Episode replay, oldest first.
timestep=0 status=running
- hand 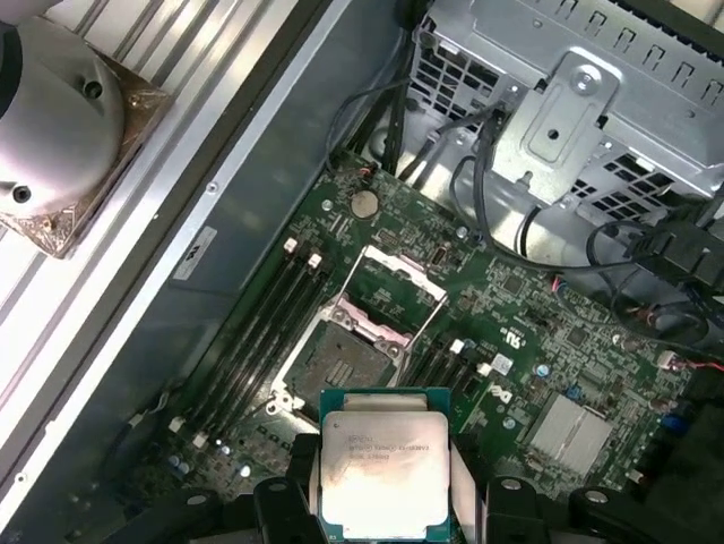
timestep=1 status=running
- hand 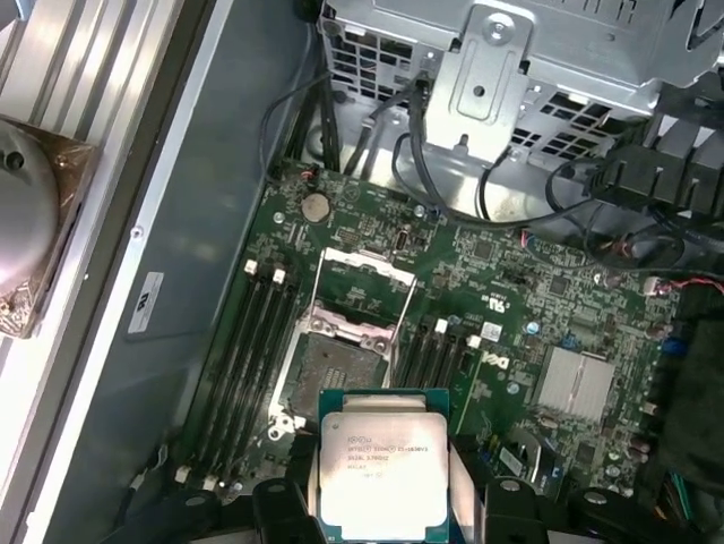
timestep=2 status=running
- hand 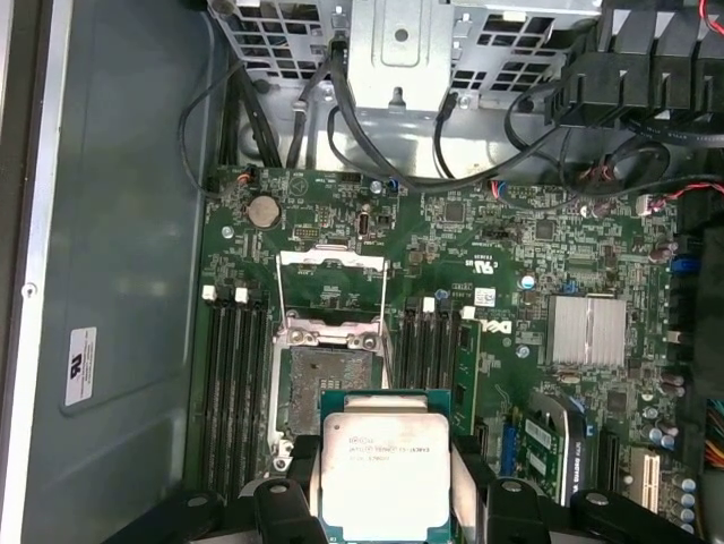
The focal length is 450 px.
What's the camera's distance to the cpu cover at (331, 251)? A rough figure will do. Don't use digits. two hundred eighty-three millimetres
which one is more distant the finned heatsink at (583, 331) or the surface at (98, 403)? the finned heatsink at (583, 331)
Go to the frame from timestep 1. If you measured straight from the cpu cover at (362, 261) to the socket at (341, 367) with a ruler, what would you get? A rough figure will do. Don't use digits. seventy-six millimetres
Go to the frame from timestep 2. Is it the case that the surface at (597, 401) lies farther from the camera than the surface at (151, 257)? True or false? true
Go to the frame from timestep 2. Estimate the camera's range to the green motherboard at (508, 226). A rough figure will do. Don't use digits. two hundred eighty-eight millimetres
